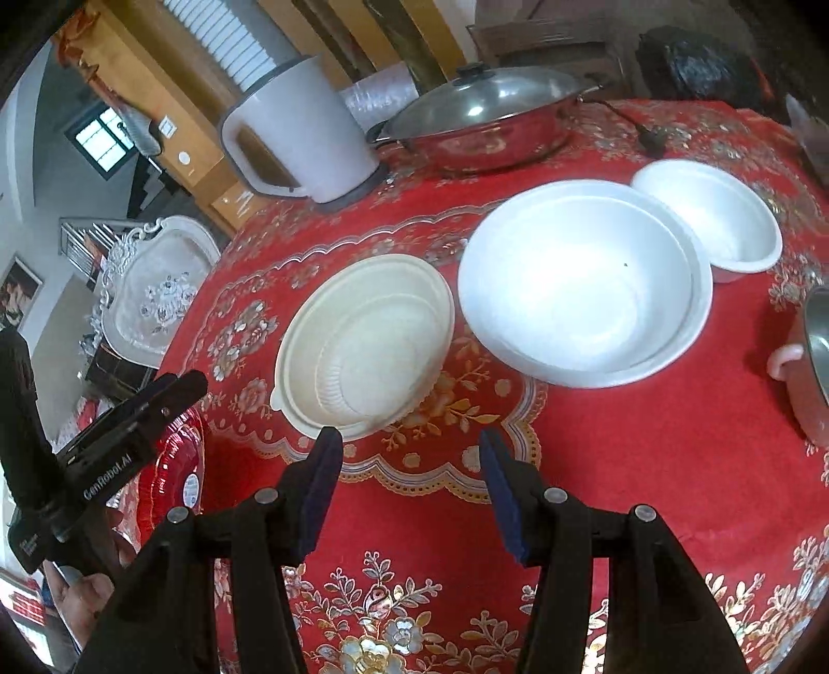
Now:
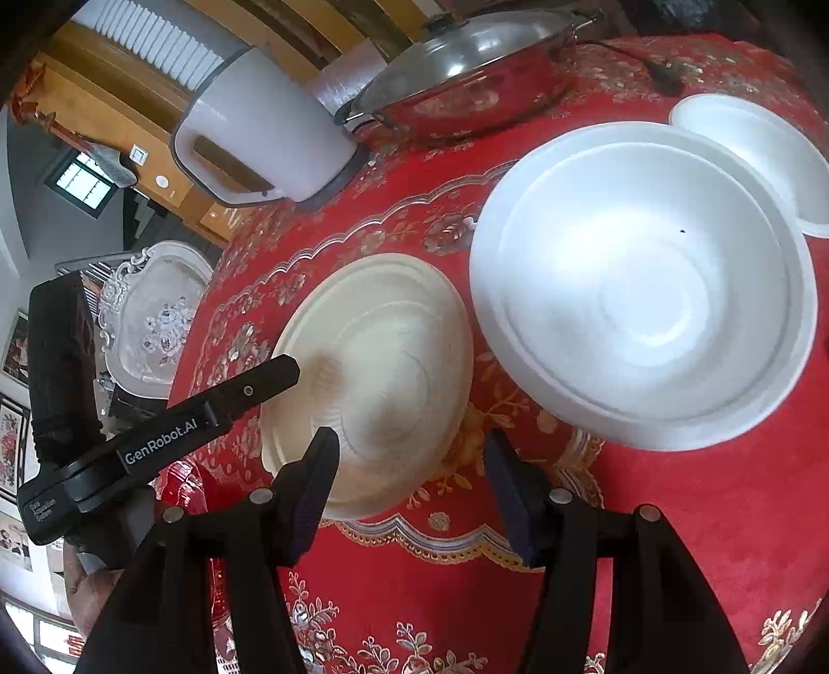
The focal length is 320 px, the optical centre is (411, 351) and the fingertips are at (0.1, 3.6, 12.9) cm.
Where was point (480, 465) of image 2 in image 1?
[448, 417]
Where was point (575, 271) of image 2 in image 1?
[538, 287]
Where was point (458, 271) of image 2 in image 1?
[450, 278]
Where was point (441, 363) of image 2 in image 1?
[428, 344]
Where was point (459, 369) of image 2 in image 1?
[441, 349]
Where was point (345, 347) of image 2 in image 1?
[350, 327]
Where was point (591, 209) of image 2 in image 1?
[558, 243]
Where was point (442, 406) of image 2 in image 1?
[424, 375]
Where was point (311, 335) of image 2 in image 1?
[321, 315]
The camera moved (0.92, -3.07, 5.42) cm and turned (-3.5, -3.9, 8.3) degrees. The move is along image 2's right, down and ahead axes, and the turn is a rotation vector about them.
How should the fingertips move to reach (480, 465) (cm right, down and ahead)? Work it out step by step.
Match in image 1: (448, 417)
Lens distortion: too large to triangulate
Depth ~ 14.9 cm
Right of the camera ~ 3.4 cm
Down from the camera ~ 5.6 cm
From the fingertips = (right, down, depth) - fingertips = (3.4, 5.6, 14.9) - (0.1, 3.6, 12.9) = (3.3, 2.0, 2.0) cm
Between the fingers? no
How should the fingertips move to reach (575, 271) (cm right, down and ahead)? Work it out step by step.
Match in image 1: (538, 287)
Lens distortion: large, but it has little effect on this depth
Without the rotation = (538, 287) rotated by (3.5, 3.9, -8.3) degrees = (554, 244)
Parallax in y = 244 - 271 = -27 px
Pixels from centre = 244 - 351 = -107 px
Depth = (focal length * move down - pixels from centre * move ahead) / parallax = (320 * (-3.07) - (-107) * 5.42) / (-27) = (-982.4 - (-579.94)) / (-27) = -402.46 / (-27) = 14.9 cm
Right of the camera ~ 8.7 cm
Down from the camera ~ -4.2 cm
From the fingertips = (right, down, depth) - fingertips = (8.7, -4.2, 14.9) - (0.1, 3.6, 12.9) = (8.6, -7.8, 2.0) cm
Between the fingers? no
